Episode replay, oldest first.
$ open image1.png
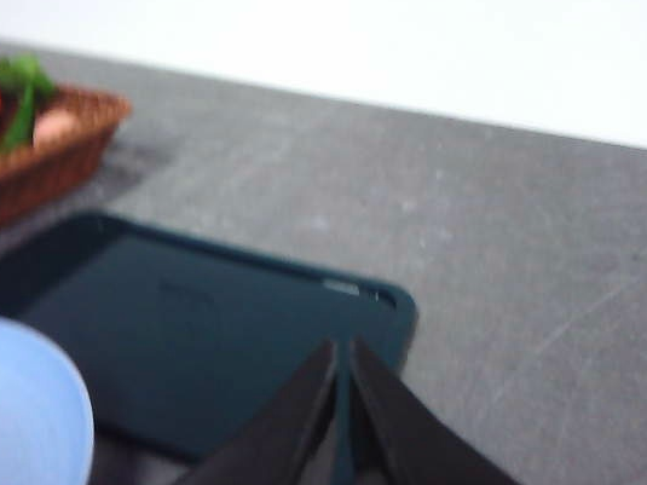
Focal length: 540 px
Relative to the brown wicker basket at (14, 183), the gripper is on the right.
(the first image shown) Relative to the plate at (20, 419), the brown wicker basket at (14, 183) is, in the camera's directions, 7.2 centimeters to the left, 12.2 centimeters up and 11.7 centimeters forward.
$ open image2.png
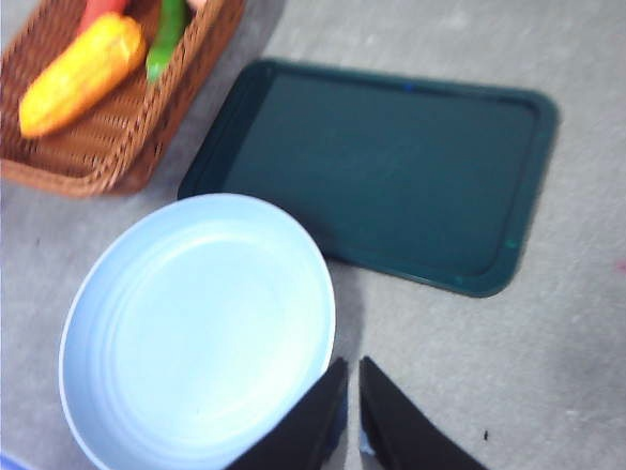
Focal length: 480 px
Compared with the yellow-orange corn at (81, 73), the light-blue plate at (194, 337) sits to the right in the photo.
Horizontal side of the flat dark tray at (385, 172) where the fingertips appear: left
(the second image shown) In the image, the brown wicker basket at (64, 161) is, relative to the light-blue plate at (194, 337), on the left.
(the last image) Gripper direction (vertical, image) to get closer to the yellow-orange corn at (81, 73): up.
